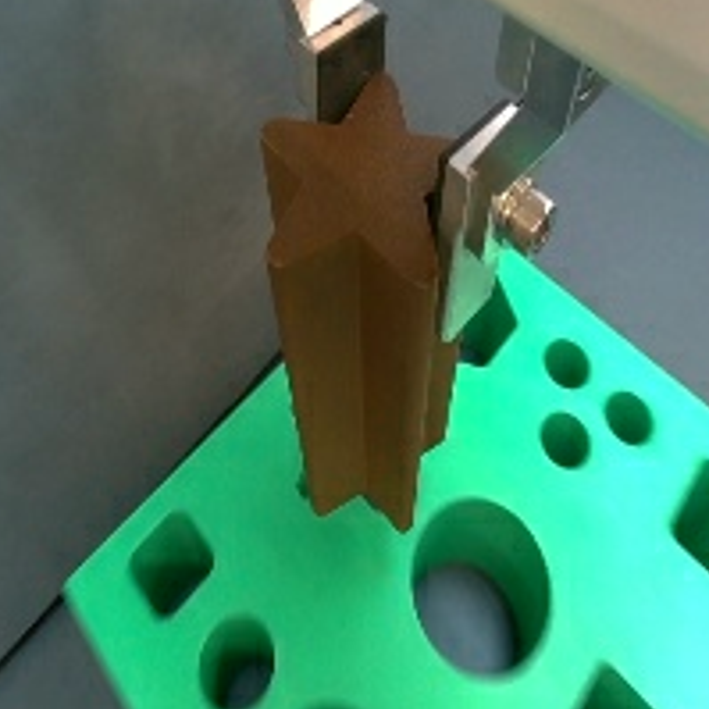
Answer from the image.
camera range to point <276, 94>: 31.7 centimetres
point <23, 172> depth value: 24.0 centimetres
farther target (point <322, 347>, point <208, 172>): point <208, 172>
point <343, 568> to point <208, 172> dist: 17.0 centimetres
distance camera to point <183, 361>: 28.3 centimetres
